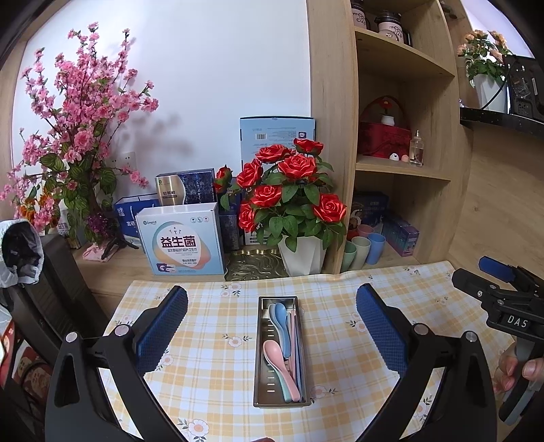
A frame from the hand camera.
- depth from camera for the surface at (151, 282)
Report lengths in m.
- Approximately 0.60m.
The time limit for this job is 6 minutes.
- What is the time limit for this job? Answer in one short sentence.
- The time limit is 6 minutes.
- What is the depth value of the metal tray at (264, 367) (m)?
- Its depth is about 0.36m.
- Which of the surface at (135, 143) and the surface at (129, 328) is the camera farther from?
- the surface at (135, 143)
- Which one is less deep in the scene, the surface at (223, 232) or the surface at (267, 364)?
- the surface at (267, 364)
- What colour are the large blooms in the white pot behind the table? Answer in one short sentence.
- The blooms are red.
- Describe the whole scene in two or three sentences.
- A table with a checked, floral cloth has a tray of spoons on it, with black gripper parts reaching in from the sides and a hand at the right edge. Behind the table are boxes, artificial-looking flowers and a wooden shelf unit against a pale wall.
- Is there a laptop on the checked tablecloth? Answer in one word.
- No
